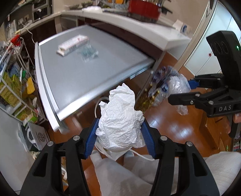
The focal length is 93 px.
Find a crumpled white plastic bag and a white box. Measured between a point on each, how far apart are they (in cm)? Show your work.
Crumpled white plastic bag: pixel (120, 122), depth ≈ 9.0 cm
White box: pixel (72, 45), depth ≈ 28.6 cm
Gap in the image plane ≈ 30.0 cm
Depth gap = 28.6 - 9.0 = 19.6 cm
Straight-line distance = √(gap in the image plane² + depth gap²) = √(30.0² + 19.6²) = 35.8 cm
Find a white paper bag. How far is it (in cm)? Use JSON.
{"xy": [116, 154], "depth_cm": 32.8}
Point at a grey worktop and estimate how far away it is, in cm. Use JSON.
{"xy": [63, 84], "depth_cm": 21.8}
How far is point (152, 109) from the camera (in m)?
1.047
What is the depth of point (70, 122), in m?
0.828
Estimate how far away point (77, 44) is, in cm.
30.0
